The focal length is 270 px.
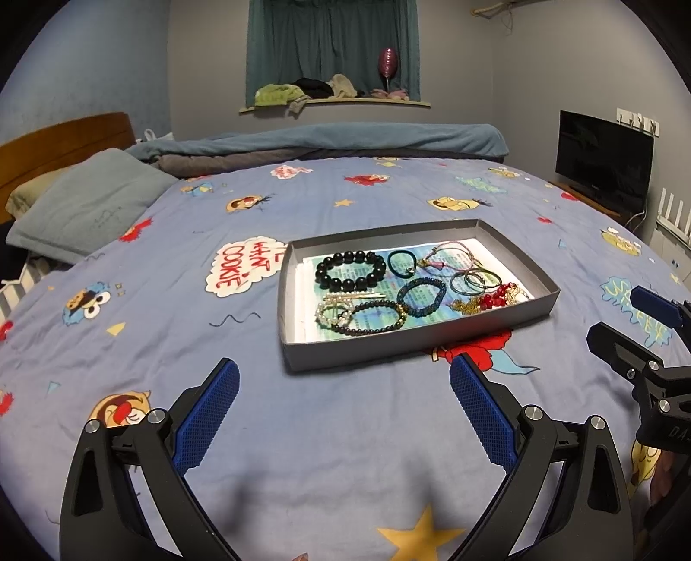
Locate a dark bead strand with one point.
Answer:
(376, 318)

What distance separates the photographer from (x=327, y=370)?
22.0 centimetres

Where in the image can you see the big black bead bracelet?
(351, 271)

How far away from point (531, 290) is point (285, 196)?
567 millimetres

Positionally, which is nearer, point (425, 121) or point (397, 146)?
point (397, 146)

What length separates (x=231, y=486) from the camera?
13.0cm

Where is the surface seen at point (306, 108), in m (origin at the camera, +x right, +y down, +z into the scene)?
(-0.315, -1.449, 1.831)

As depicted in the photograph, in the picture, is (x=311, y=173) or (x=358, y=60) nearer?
(x=311, y=173)

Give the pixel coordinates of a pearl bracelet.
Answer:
(331, 315)

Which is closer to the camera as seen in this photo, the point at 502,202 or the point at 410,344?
the point at 410,344

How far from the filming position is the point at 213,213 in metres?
0.56

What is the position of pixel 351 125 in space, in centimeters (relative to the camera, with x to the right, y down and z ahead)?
(3.0, -70.3, 102.7)

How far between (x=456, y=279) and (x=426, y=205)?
0.903ft

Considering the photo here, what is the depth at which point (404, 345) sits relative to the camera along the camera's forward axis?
21.8 cm

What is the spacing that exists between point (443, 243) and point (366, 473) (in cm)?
31.7

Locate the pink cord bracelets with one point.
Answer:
(454, 255)

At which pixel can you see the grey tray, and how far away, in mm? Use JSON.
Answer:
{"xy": [510, 317], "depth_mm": 226}

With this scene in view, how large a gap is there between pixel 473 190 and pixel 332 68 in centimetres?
239.4

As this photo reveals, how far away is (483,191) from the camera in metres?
0.62

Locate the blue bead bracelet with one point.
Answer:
(421,297)

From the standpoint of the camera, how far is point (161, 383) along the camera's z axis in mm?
199

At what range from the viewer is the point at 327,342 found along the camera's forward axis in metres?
0.20

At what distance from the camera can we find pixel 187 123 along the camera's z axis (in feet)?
5.48
